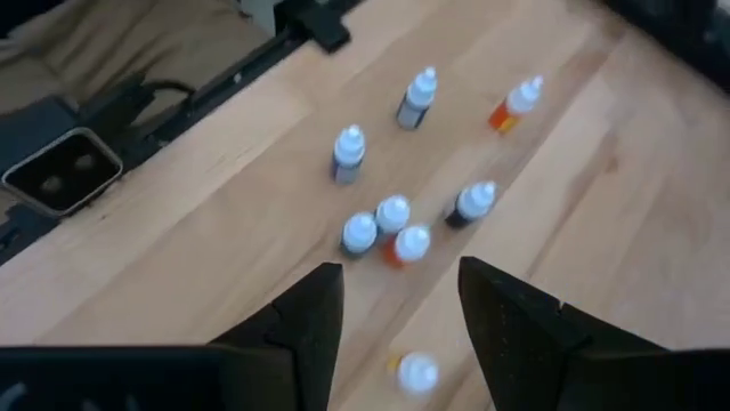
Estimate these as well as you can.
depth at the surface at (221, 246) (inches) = 8.6
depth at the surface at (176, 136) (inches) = 9.3
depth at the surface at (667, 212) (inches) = 11.0
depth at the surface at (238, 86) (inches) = 10.1
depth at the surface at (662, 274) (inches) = 10.3
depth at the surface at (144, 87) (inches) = 8.4
